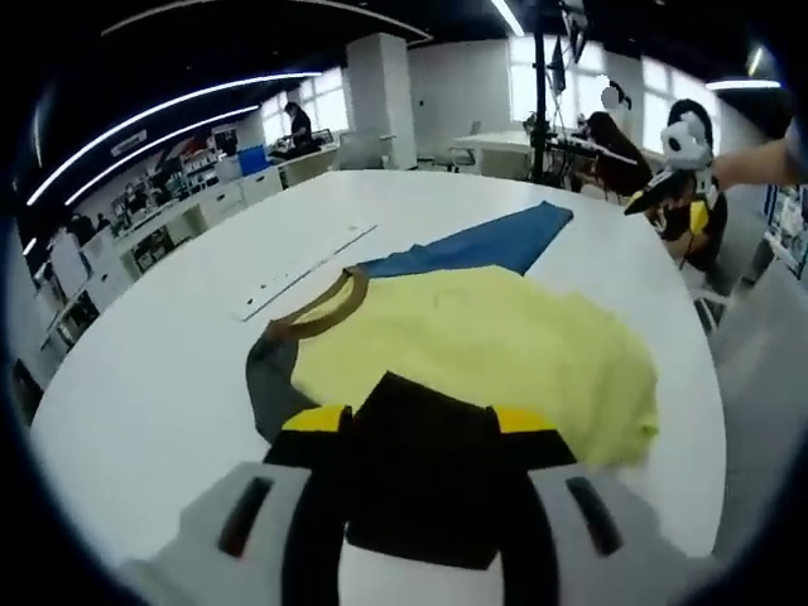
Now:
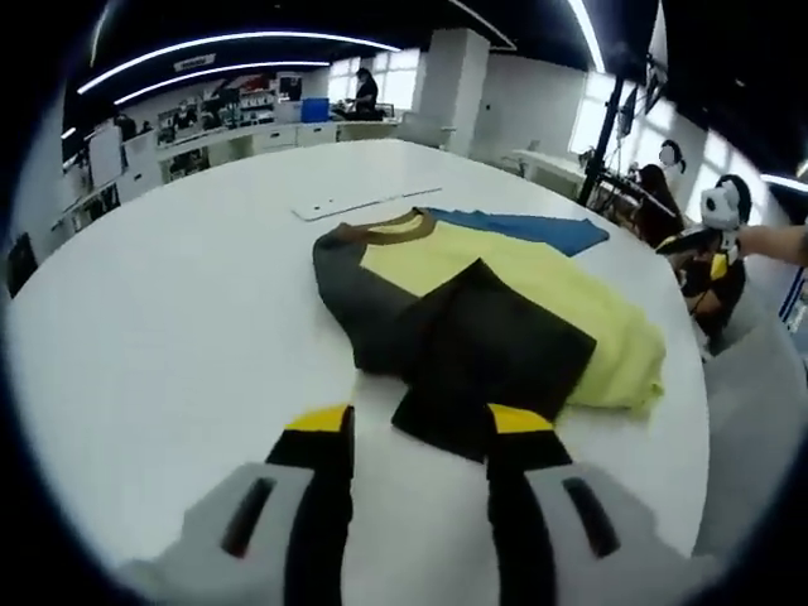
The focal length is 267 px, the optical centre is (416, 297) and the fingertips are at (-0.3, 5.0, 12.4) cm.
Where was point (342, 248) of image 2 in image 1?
[275, 353]
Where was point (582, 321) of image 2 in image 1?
[550, 377]
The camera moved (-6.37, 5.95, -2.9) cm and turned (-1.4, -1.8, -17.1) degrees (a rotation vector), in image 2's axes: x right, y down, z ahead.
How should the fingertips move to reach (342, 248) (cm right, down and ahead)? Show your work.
Same point in image 1: (275, 353)
Lens distortion: too large to triangulate
Estimated depth: about 26.4 cm
Right of the camera: about -7.6 cm
Down from the camera: about -5.0 cm
From the fingertips = (right, down, depth) - fingertips = (-7.6, -5.0, 26.4) - (-0.3, 5.0, 12.4) = (-7.3, -10.0, 14.0) cm
Is that point where the fingertips would close? no
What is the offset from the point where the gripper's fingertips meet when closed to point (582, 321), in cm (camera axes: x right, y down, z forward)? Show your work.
Same point in image 1: (550, 377)
Lens distortion: too large to triangulate
Estimated depth: about 18.0 cm
Right of the camera: about 13.0 cm
Down from the camera: about 1.9 cm
From the fingertips = (right, down, depth) - fingertips = (13.0, 1.9, 18.0) - (-0.3, 5.0, 12.4) = (13.3, -3.1, 5.6) cm
Is that point where the fingertips would close? no
